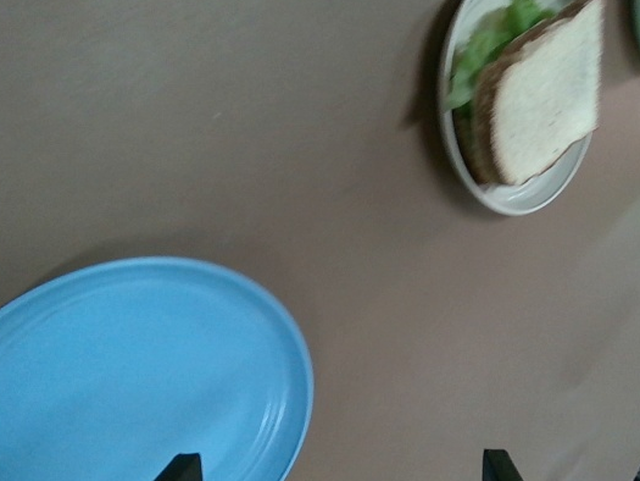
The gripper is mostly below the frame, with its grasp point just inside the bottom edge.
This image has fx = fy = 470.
How far is the blue plate at (129,364) from me, looking through this camera in millimetres? Number only. Answer: 262
Relative to where the hand is now, is the blue plate at (129,364) left or right? Answer: left
